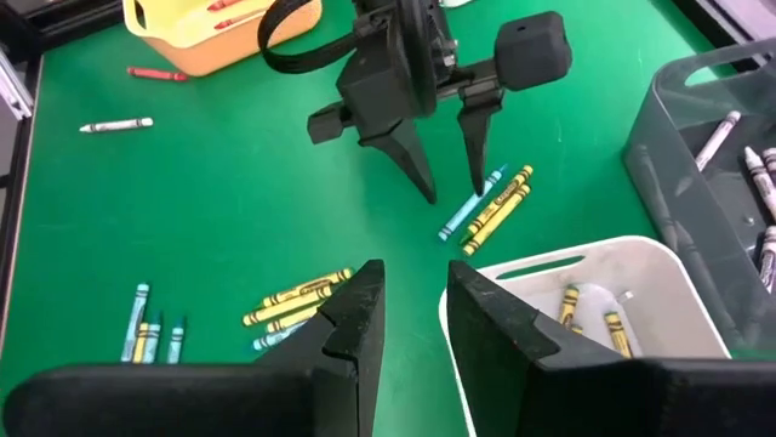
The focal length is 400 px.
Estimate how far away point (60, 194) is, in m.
0.425
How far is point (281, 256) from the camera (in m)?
0.349
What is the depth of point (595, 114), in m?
0.350
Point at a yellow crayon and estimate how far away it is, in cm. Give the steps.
Location: (475, 243)
Opposite edges: (465, 252), (528, 186)
Apparent size = √((528 − 465)² + (252 − 186)²) = 91 px
Real size ≈ 7.7 cm
Distance from the camera = focal length × real size / apparent size = 400 × 7.7 / 91 = 33.8 cm
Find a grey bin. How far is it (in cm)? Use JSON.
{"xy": [712, 219], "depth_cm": 23.2}
